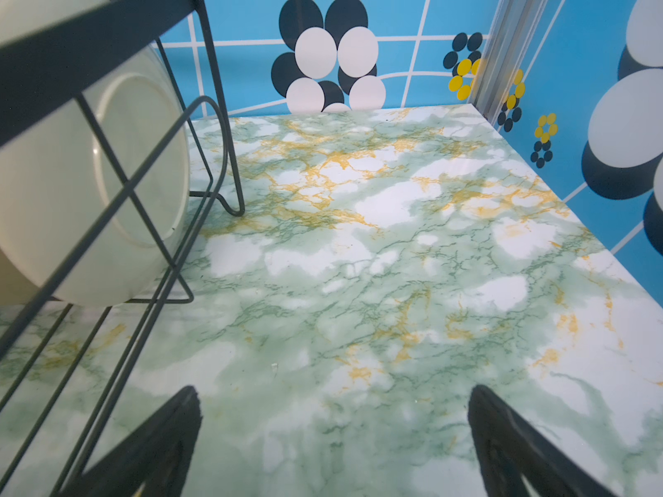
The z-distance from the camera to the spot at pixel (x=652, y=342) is 0.180 m.
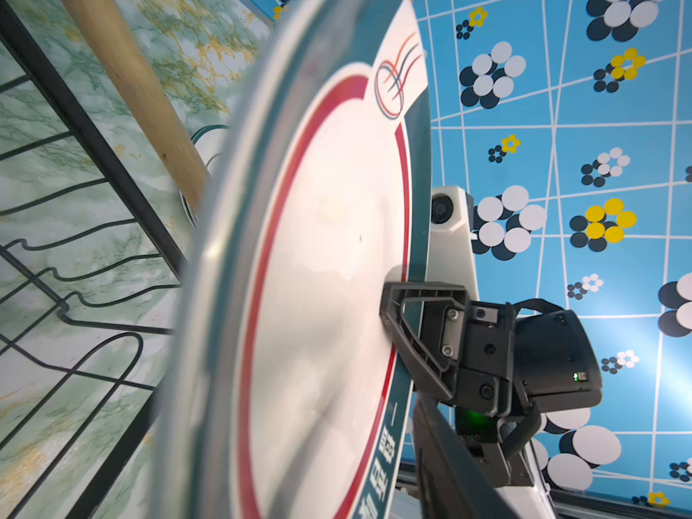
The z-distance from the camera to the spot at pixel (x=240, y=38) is 0.489 m.
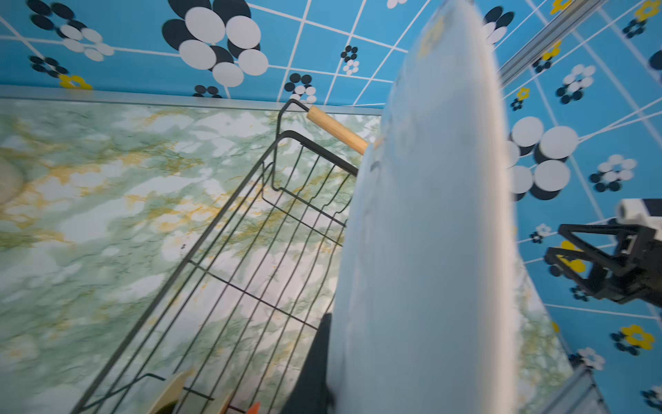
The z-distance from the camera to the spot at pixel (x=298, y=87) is 0.533 m.
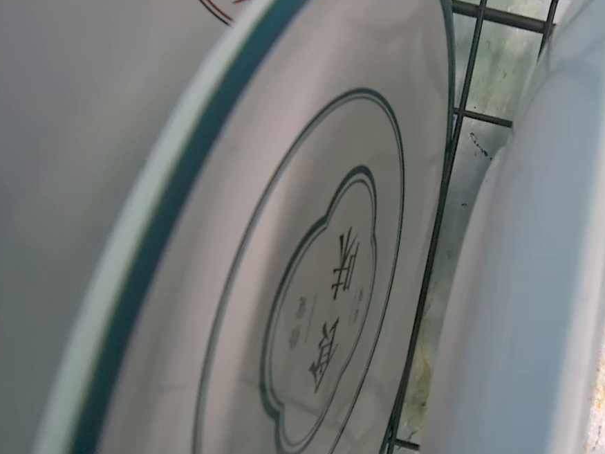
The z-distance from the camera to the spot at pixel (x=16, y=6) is 0.096 m.
